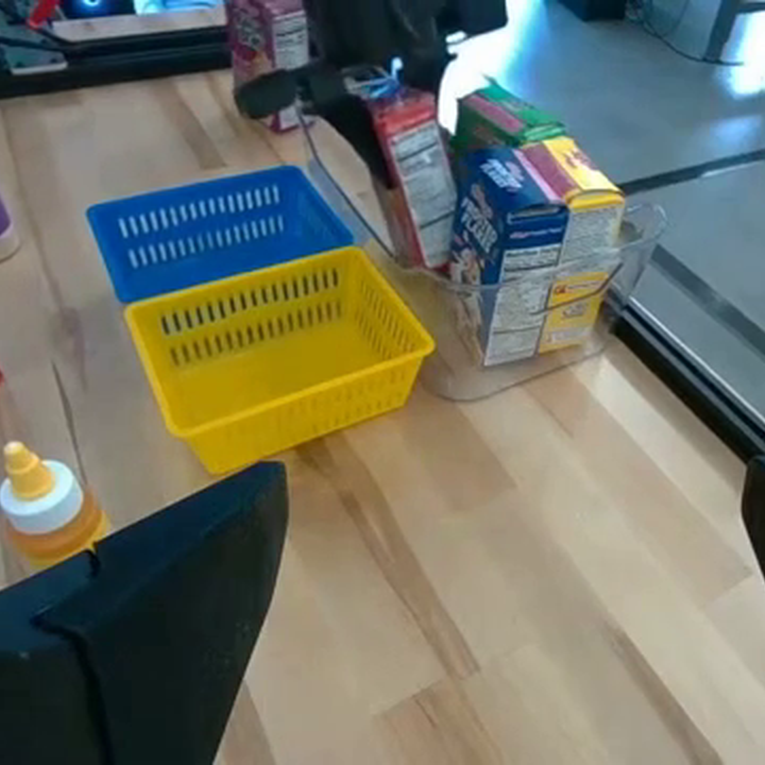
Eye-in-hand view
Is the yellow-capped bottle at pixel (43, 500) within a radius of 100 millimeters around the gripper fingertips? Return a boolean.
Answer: False
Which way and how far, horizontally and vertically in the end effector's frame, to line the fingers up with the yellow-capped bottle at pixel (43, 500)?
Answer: 176 millimeters left; 82 millimeters down
